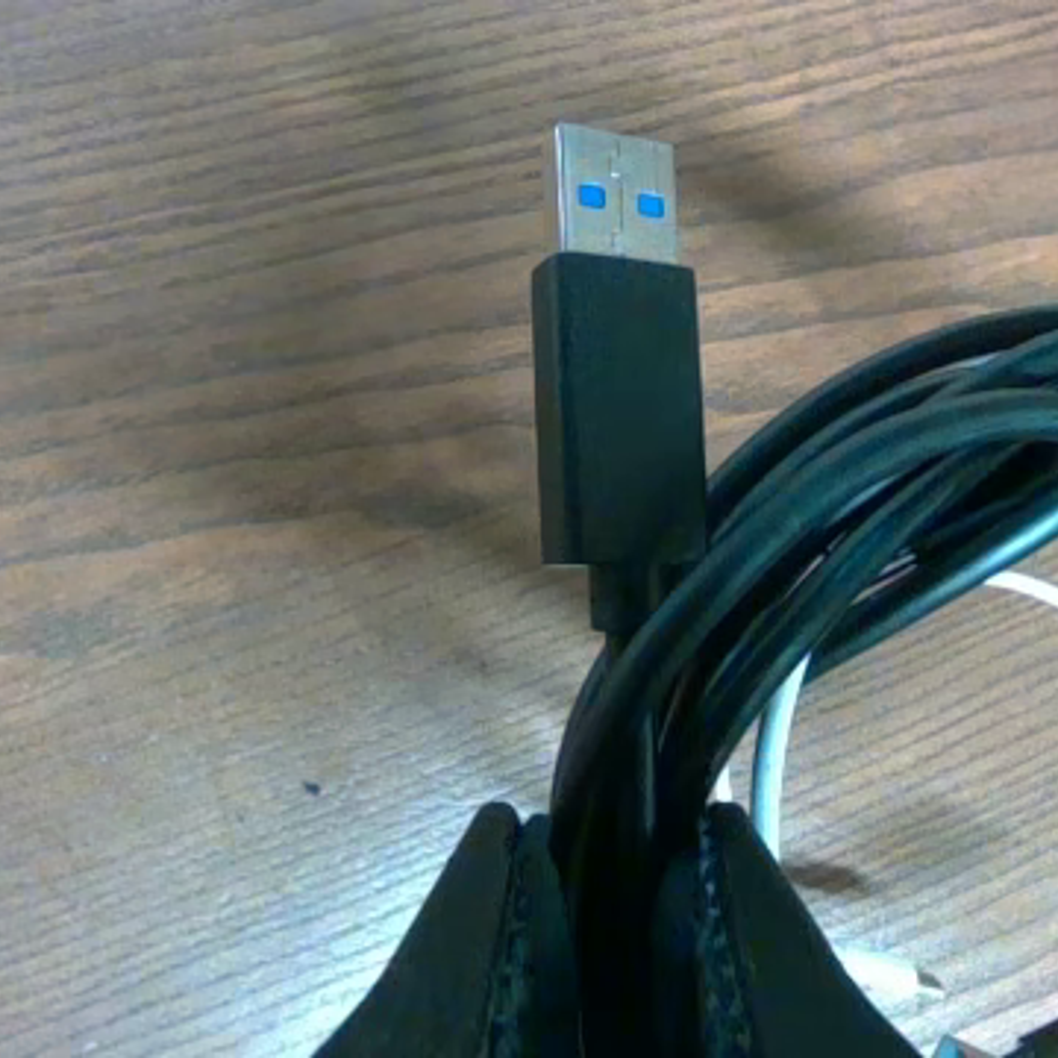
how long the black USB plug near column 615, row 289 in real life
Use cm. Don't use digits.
Five centimetres.
